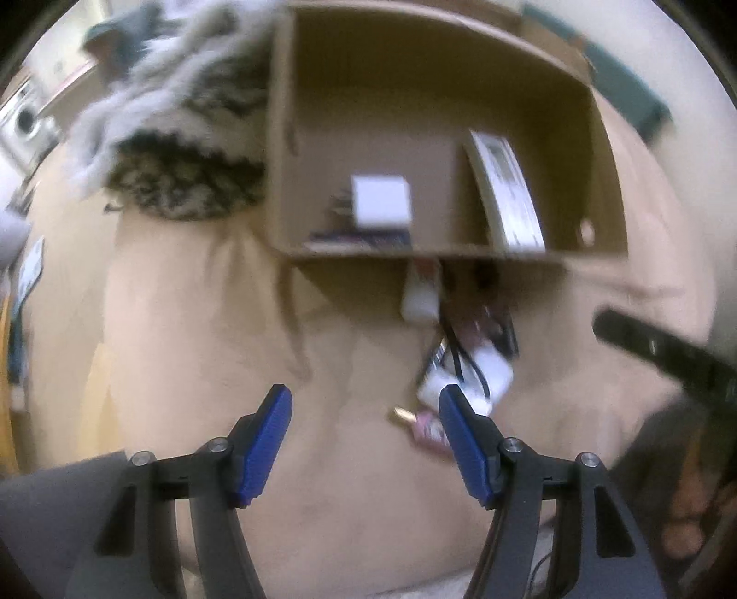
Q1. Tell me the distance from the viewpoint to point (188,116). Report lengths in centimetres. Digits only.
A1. 15

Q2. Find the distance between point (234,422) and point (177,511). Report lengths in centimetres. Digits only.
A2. 10

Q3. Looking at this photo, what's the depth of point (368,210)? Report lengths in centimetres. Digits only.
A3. 20

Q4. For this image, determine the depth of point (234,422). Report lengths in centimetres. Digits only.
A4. 17

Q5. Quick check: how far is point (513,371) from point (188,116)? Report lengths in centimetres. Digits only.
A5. 33

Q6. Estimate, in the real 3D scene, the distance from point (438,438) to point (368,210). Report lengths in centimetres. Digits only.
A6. 17

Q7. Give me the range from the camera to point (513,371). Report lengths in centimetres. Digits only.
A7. 20

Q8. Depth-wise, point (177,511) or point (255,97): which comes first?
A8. point (177,511)

